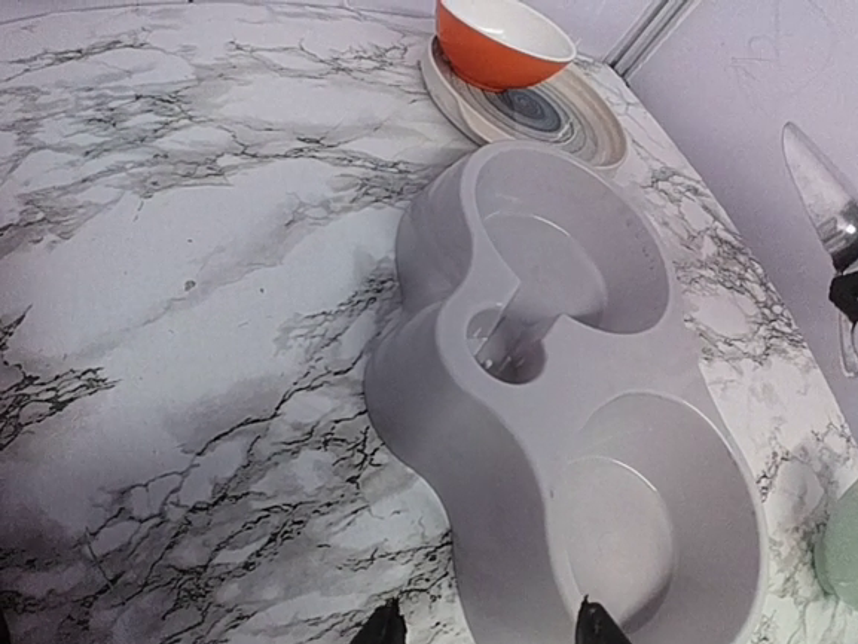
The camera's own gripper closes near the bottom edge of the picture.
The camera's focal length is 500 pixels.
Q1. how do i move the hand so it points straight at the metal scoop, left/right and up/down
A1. The move is 20.6 cm right and 7.2 cm up.

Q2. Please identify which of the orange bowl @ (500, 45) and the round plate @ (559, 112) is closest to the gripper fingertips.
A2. The orange bowl, it's closer.

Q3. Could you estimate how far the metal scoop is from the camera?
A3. 23.6 cm from the camera.

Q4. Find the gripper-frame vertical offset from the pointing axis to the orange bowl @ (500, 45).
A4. The up/down move of the end effector in its own frame that lines it up with the orange bowl @ (500, 45) is 16.3 cm up.

